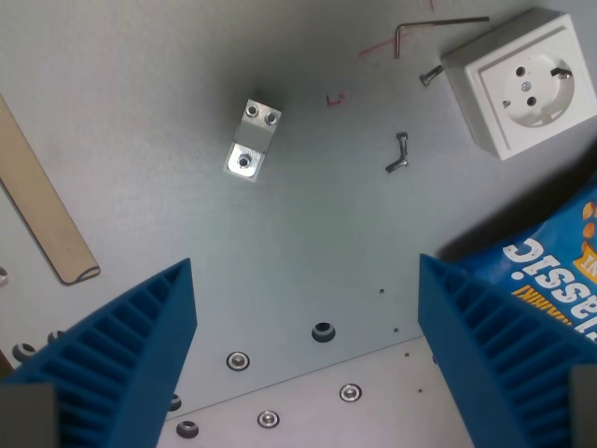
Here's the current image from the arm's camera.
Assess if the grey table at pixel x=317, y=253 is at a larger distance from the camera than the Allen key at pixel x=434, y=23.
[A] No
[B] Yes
[B]
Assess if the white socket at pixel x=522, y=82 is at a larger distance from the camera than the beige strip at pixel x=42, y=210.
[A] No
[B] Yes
[A]
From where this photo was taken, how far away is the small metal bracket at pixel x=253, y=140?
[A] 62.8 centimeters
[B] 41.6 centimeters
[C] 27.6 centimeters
[B]
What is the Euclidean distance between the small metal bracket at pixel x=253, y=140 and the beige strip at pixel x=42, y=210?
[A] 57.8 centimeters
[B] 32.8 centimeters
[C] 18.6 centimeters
[C]
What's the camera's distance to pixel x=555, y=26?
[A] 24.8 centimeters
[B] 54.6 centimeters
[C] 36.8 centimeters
[C]
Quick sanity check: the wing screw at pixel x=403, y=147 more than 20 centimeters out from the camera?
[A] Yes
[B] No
[A]
